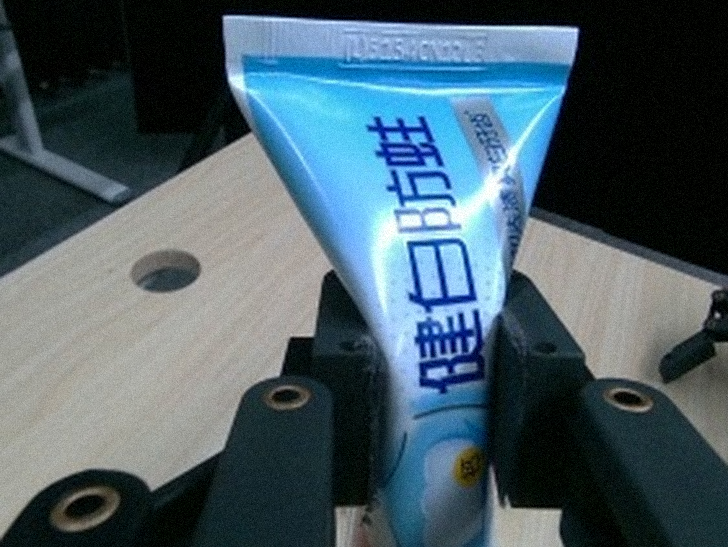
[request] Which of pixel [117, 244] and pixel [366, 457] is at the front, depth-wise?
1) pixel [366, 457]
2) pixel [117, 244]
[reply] 1) pixel [366, 457]
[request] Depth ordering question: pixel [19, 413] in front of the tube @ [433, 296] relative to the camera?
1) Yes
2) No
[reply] 2) No
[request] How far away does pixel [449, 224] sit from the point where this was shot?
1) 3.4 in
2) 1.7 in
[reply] 1) 3.4 in
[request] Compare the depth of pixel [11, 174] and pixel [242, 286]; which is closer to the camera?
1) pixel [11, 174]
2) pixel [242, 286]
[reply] 2) pixel [242, 286]
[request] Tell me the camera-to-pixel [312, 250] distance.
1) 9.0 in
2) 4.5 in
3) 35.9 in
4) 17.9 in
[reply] 4) 17.9 in
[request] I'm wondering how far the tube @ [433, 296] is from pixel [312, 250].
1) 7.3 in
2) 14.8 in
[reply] 2) 14.8 in
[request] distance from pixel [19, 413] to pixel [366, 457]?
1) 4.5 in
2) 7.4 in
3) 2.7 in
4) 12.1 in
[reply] 4) 12.1 in
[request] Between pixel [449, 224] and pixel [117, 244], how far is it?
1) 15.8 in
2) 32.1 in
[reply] 1) 15.8 in
